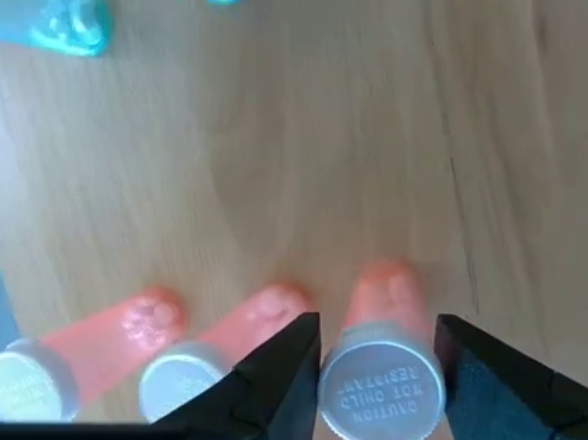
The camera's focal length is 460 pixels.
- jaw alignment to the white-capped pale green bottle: left by 10.3 cm and up by 7.6 cm
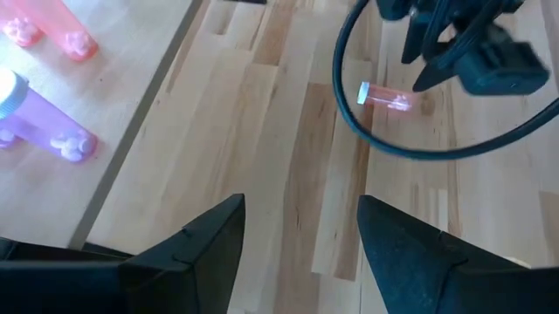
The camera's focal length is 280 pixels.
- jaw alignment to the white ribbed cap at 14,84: left by 13.4 cm and up by 4.4 cm
